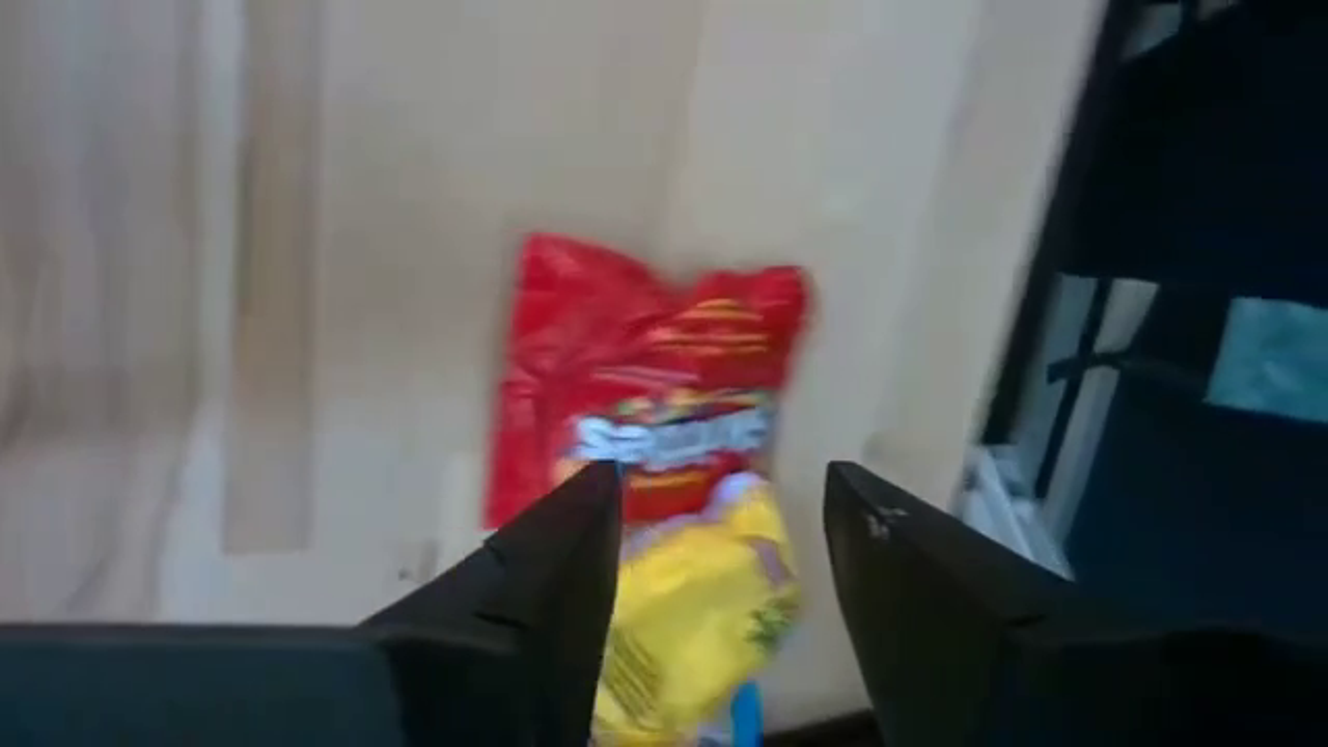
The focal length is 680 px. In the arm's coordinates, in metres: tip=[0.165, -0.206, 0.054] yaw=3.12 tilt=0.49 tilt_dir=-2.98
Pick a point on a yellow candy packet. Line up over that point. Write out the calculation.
Yellow candy packet: pixel (708, 602)
Going straight down, the gripper lands at: (598, 405)
Offset right in the image ≈ 0.028 m
Offset up in the image ≈ -0.058 m
Image right, in the arm's axes = (cos(yaw), sin(yaw)) = (cos(3.12), sin(3.12)) = (-1.000, 0.022)
Image up, in the arm's axes = (-sin(yaw), cos(yaw)) = (-0.022, -1.000)
Move = offset right × image right + offset up × image up = 0.028 × (-1.000, 0.022) + (-0.058) × (-0.022, -1.000) = (-0.027, 0.059) m
New position = tip + move = (0.165, -0.206) + (-0.027, 0.059) = (0.138, -0.147) m
Length of the move = √((-0.027)² + 0.059²) = 0.065 m
Lined up before moving (within 0.02 m)? 0.065 ≥ 0.02, so no
